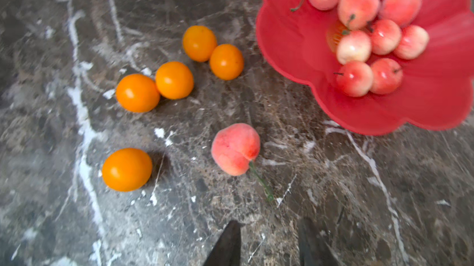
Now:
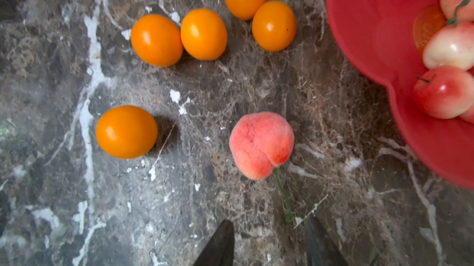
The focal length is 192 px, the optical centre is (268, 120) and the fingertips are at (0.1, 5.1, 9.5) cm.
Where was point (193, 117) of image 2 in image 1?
[178, 145]
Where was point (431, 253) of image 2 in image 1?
[379, 194]
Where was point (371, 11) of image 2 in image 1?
[294, 35]
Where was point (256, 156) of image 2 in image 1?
[234, 155]
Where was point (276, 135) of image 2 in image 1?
[244, 137]
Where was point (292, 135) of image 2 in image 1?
[257, 134]
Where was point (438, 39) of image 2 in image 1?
[341, 44]
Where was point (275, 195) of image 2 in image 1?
[257, 186]
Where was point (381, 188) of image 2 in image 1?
[333, 158]
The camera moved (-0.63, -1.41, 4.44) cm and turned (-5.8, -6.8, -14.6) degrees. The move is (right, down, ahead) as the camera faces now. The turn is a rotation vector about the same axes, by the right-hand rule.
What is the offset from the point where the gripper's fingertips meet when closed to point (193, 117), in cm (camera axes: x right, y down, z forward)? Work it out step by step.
Match in image 1: (178, 145)
Lens distortion: small, but non-square pixels can throw off triangulation
Estimated depth ≈ 14.9 cm
Right of the camera = (x - centre x) × depth / focal length = (193 - 268) × 14.9 / 192 = -5.8 cm
Down from the camera = (y - centre y) × depth / focal length = (117 - 120) × 14.9 / 192 = -0.2 cm
From the fingertips = (right, down, depth) - fingertips = (-5.8, -0.2, 14.9) - (0.1, 5.1, 9.5) = (-5.9, -5.3, 5.4) cm
Between the fingers? no
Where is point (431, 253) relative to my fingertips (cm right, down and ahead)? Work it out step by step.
Match in image 1: (379, 194)
Lens distortion: small
Corrected for the turn = (379, 194) rotated by (5.8, 6.8, 14.6) degrees = (385, 206)
Parallax in y = 206 - 253 = -47 px
Pixels from centre = 206 - 120 = 86 px
Depth = (focal length × move down - pixels from centre × move ahead) / parallax = (192 × (-1.41) - 86 × 4.44) / (-47) = (-270.72 - 381.84) / (-47) = -652.56 / (-47) = 13.9 cm
Right of the camera ≈ 11.9 cm
Down from the camera ≈ 9.1 cm
From the fingertips = (right, down, depth) - fingertips = (11.9, 9.1, 13.9) - (0.1, 5.1, 9.5) = (11.8, 4.0, 4.4) cm
Between the fingers? no
